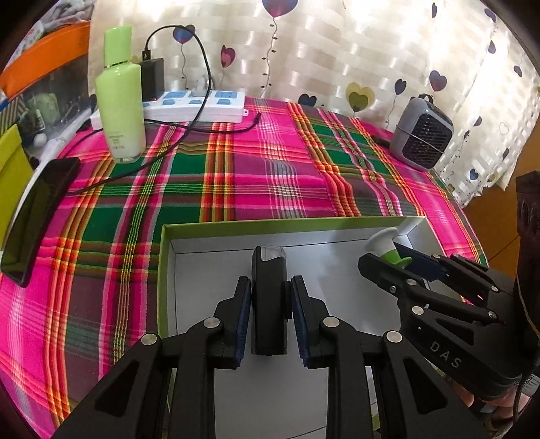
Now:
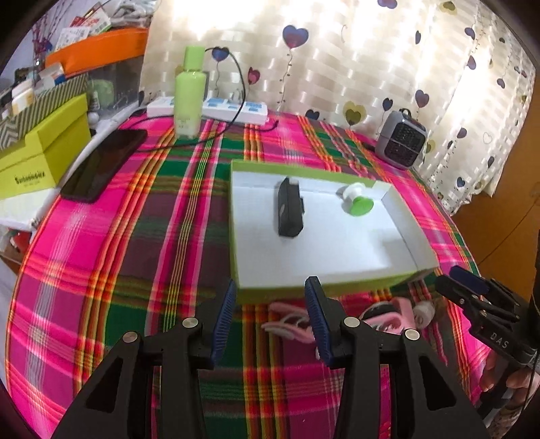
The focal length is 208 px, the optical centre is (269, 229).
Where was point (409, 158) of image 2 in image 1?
[432, 158]
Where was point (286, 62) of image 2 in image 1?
[270, 36]
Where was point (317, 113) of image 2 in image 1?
[314, 98]
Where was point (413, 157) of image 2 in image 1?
[436, 157]
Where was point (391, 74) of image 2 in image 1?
[404, 51]
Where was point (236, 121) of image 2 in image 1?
[200, 122]
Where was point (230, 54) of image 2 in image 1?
[194, 33]
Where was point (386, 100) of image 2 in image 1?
[399, 81]
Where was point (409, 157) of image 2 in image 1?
[431, 156]
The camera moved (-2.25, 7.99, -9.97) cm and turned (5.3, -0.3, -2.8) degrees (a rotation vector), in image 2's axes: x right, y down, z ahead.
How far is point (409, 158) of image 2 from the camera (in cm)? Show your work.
Match in image 1: (432, 158)
Lens distortion: too large to triangulate
Estimated depth ≈ 39.6 cm
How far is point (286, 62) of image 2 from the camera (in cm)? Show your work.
Match in image 1: (270, 36)
Lens distortion: too large to triangulate
Estimated depth ≈ 38.6 cm
